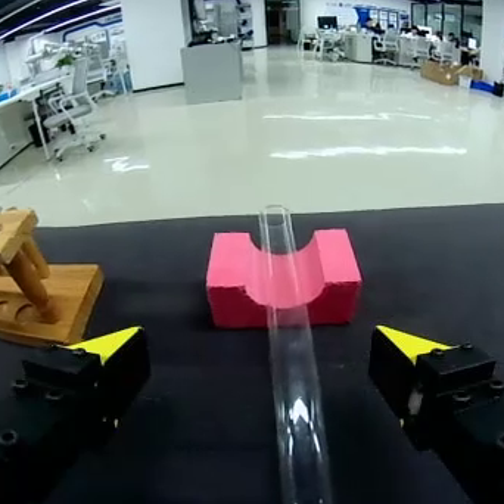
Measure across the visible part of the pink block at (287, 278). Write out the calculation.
True size ≈ 7.7 cm
Edge pixels: (206, 281), (360, 277)
Apparent size = √((360 - 206)² + (281 - 277)²) = 154 px
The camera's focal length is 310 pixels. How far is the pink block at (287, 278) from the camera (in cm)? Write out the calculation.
Distance = focal length · true size / apparent size = 310 · 7.7 / 154 = 15.5 cm
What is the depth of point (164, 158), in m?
2.36
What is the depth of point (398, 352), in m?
0.08
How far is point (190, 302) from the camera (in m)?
0.19
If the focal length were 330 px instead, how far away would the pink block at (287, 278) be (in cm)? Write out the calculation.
Distance = focal length · true size / apparent size = 330 · 7.7 / 154 = 16.5 cm
